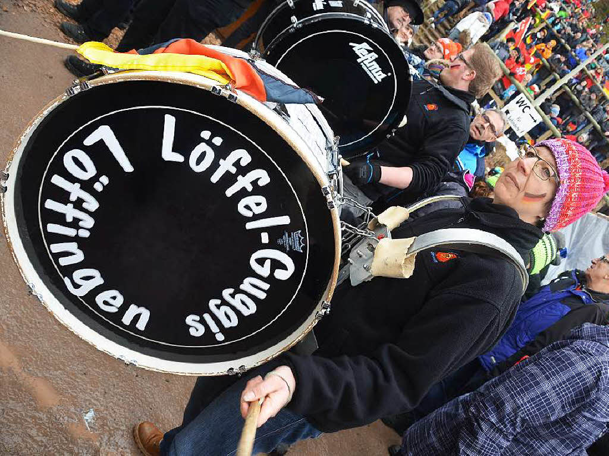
Determine whether the black drum head located at [173, 222] is positioned at a distance of less than 2 meters from the camera. True or false?
Answer:
true
Does the gap between the lens and the drum harness exceed 0.6 meters? True or false?
Answer:
true
How far away does the man wearing glasses located at [424, 134] sit from the point where this was shot? Answer in m. Use a full sentence.
Answer:
From the lens, the man wearing glasses located at [424, 134] is about 2.24 meters away.
For the eyeglasses located at [539, 164] and point [191, 24], which is farther from the camera? Use a full sentence.
Answer:
Seen from the camera, of the eyeglasses located at [539, 164] and point [191, 24] the further one is point [191, 24].
Tell me how far it is between the eyeglasses located at [539, 164] and the black drum head located at [173, 222]. Answer in m. Use a full sentence.
Answer:
The distance separating the eyeglasses located at [539, 164] and the black drum head located at [173, 222] is roughly 0.84 meters.
Camera-to-wooden drumstick located at [249, 429] range? Answer in m. Use a full sentence.
Answer:
The distance between the lens and the wooden drumstick located at [249, 429] is 1.11 meters.
What distance is point [127, 282] from the camera at? Answer in m. Tell me briefly.
Answer:
The depth of point [127, 282] is 1.40 meters.
